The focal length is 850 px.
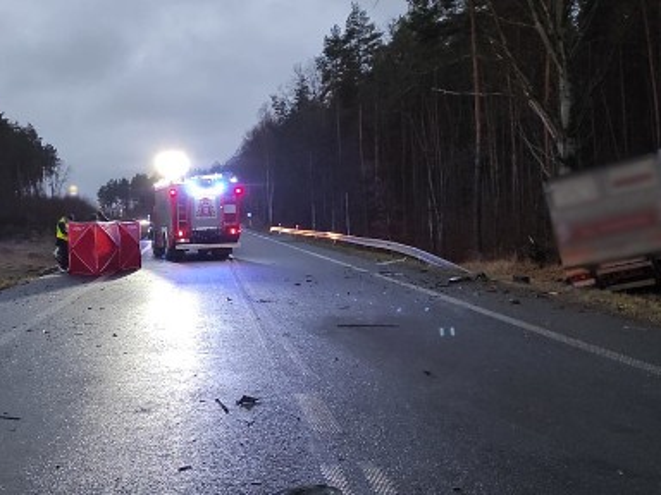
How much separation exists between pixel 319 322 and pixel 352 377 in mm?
4196

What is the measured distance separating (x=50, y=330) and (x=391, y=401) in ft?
21.8

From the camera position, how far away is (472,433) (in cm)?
589

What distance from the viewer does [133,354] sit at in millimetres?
9673

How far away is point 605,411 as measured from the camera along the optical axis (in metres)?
6.47

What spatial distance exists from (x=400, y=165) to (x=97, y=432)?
61800 mm

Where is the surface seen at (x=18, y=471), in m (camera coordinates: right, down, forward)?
(-1.92, 1.38, 5.17)

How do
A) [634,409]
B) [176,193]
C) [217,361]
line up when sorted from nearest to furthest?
[634,409], [217,361], [176,193]

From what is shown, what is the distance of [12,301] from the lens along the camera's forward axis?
1657 centimetres

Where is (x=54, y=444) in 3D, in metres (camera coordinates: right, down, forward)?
(-1.91, 1.36, 5.80)

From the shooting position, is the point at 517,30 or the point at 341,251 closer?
the point at 517,30

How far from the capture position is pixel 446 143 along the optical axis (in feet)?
189

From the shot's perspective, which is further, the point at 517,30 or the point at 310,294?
the point at 517,30

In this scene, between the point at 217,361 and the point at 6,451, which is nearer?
the point at 6,451

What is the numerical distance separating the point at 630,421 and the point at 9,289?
17.0 metres

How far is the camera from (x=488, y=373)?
8076 millimetres

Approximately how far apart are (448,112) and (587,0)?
123ft

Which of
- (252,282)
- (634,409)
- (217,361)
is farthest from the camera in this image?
(252,282)

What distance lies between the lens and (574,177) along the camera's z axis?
5148mm

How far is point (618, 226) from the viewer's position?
4983 mm

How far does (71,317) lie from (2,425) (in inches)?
291

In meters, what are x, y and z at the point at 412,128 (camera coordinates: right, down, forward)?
(5.87, -8.62, 61.41)

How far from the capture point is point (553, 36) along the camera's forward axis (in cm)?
1663
